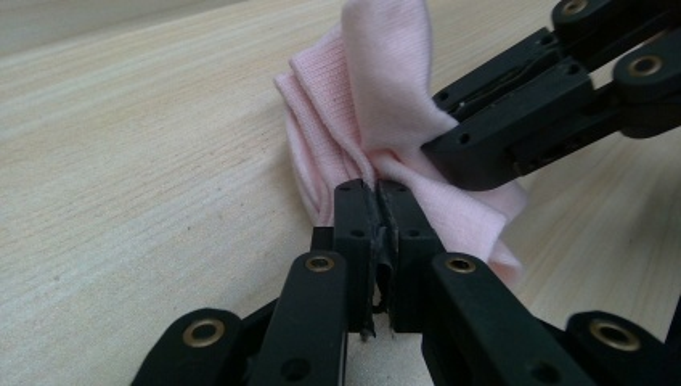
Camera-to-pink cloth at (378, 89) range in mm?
77mm
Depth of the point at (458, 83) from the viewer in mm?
104mm
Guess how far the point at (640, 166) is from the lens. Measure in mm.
180mm
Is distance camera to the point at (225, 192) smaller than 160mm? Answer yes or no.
Yes
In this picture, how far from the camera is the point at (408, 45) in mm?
73mm
